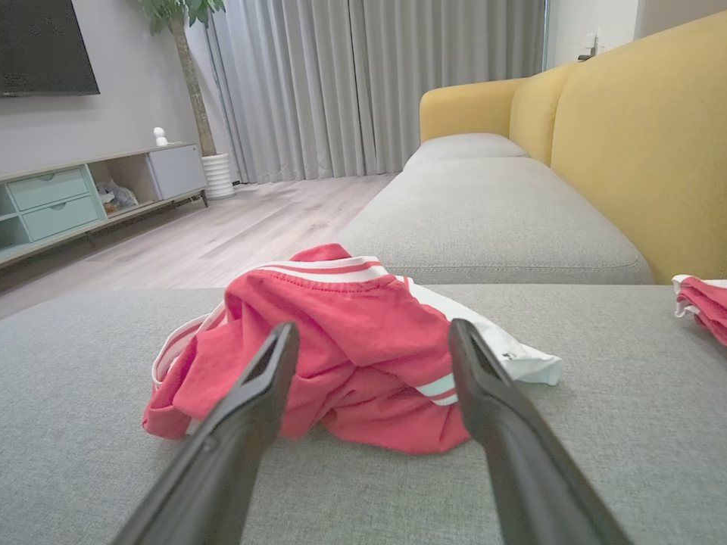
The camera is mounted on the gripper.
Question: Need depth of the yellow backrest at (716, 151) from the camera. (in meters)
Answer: Estimated at 0.487 meters.

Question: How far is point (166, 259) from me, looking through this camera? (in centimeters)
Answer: Approximately 191.6 centimeters.

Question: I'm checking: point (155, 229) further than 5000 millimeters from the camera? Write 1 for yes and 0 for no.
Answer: 0

